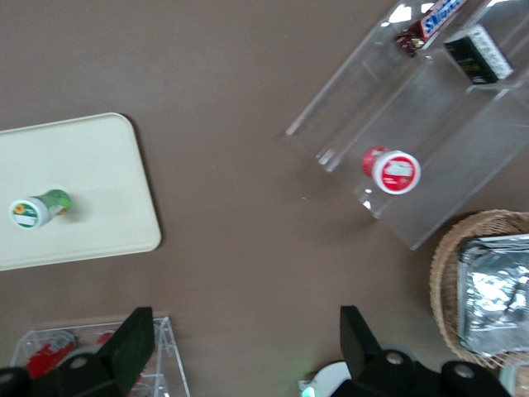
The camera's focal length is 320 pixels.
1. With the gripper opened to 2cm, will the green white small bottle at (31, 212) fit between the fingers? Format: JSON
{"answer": false}
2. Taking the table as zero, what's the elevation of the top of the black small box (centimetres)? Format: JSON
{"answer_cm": 14.6}
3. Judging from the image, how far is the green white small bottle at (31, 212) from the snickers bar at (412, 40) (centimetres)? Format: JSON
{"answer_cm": 66.9}
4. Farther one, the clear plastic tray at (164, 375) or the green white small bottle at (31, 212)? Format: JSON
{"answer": "clear plastic tray"}
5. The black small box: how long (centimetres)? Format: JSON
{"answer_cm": 7.6}
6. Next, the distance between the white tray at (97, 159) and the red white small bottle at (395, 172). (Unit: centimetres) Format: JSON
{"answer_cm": 51.2}
